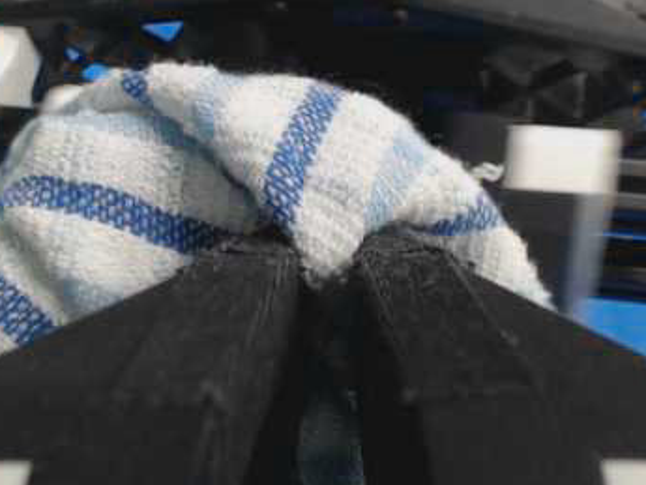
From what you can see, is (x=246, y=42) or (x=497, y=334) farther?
(x=246, y=42)

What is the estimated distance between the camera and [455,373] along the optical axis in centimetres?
10.1

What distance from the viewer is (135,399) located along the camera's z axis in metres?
0.096

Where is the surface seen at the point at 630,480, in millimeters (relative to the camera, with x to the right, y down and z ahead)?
(22, 17, 88)

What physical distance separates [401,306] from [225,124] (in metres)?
0.038

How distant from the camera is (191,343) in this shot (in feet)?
0.363

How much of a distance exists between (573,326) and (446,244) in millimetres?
38

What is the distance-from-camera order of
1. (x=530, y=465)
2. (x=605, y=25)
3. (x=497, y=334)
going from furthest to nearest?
(x=605, y=25) > (x=497, y=334) > (x=530, y=465)

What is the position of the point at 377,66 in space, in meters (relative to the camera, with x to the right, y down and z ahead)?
(0.011, -0.034, 0.231)

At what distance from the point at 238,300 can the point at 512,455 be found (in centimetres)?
3.9

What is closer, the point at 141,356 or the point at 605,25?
the point at 141,356

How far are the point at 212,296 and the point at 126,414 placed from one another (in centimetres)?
3.0

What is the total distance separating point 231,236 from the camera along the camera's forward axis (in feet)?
0.475

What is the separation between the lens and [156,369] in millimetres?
103

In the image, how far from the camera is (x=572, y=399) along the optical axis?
0.095 m

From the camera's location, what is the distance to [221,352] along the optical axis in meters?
0.107

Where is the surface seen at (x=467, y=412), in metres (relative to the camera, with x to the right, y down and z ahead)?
(0.011, 0.013, 0.095)

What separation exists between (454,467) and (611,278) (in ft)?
0.449

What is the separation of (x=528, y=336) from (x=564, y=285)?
0.098m

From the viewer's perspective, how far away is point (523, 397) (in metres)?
0.095

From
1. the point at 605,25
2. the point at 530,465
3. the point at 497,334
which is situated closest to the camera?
the point at 530,465

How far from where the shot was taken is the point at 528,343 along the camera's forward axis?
0.354ft
